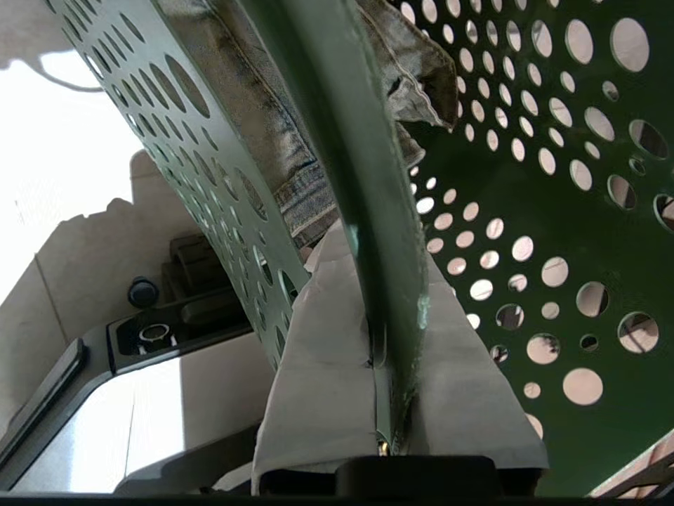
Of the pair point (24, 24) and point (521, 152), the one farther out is point (24, 24).
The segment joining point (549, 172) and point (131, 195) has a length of fifteen inches.
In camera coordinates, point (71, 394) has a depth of twelve inches.
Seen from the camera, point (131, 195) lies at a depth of eighteen inches.
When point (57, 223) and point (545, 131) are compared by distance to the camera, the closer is point (545, 131).
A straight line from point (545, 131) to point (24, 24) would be fifteen inches long.
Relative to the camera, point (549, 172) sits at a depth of nine inches.
